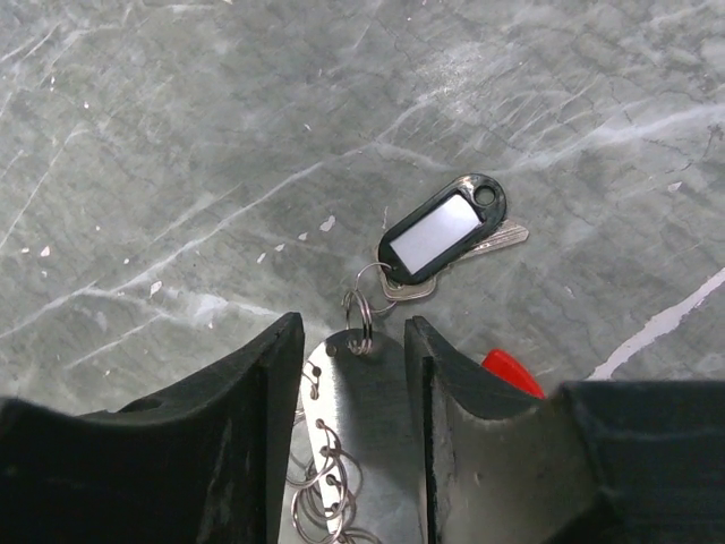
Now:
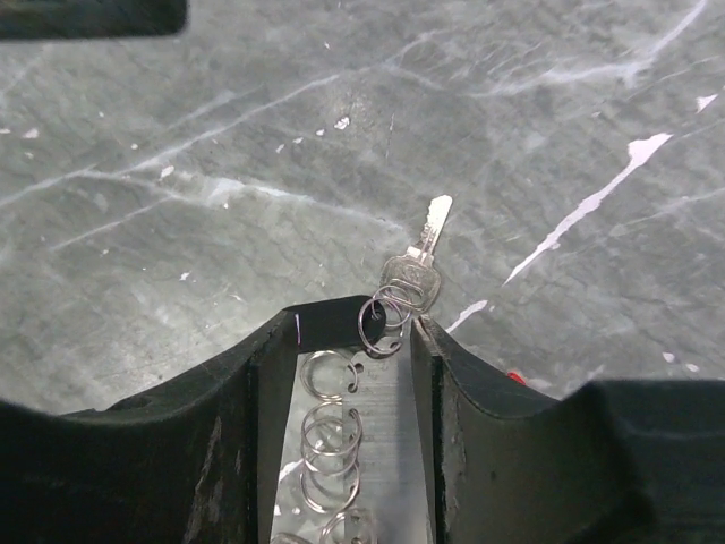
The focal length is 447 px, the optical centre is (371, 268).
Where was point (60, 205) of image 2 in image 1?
[70, 324]
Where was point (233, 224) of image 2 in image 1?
[218, 347]
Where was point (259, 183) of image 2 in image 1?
[242, 299]
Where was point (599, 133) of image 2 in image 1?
[680, 214]
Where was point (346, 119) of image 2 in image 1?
[331, 218]
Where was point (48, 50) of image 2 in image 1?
[53, 165]
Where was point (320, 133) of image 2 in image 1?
[302, 237]
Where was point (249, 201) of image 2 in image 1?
[232, 320]
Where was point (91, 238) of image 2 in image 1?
[95, 358]
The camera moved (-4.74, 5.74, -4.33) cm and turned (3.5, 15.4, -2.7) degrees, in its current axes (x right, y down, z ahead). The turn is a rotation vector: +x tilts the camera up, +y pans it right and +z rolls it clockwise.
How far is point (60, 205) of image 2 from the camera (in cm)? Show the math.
Same point in image 1: (70, 324)
Lens distortion: small
Without the rotation = (70, 324) rotated by (-3.5, -15.4, 2.7) degrees = (-159, 350)
Parallax in x = -159 - 60 = -219 px
Pixels from centre = -159 - 371 = -530 px
Depth = (focal length * move right - pixels from centre * move ahead) / parallax = (447 * (-4.74) - (-530) * (-4.33)) / (-219) = (-2118.78 - 2294.9) / (-219) = -4413.68 / (-219) = 20.2 cm
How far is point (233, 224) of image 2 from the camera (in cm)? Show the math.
Same point in image 1: (218, 347)
Lens distortion: small
Without the rotation = (218, 347) rotated by (-3.5, -15.4, 2.7) degrees = (58, 378)
Parallax in x = 58 - 233 = -175 px
Pixels from centre = 58 - 371 = -313 px
Depth = (focal length * move right - pixels from centre * move ahead) / parallax = (447 * (-4.74) - (-313) * (-4.33)) / (-175) = (-2118.78 - 1355.29) / (-175) = -3474.07 / (-175) = 19.9 cm
